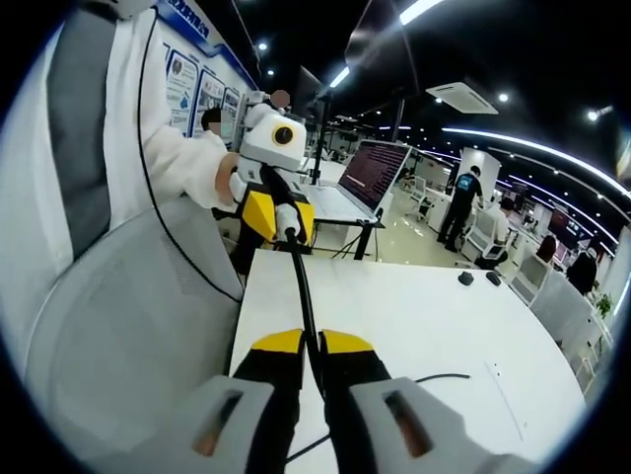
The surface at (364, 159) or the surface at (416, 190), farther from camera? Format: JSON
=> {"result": "surface at (416, 190)"}
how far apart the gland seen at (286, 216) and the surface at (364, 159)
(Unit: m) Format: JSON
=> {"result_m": 0.66}
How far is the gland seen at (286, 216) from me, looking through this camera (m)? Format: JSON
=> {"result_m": 0.16}
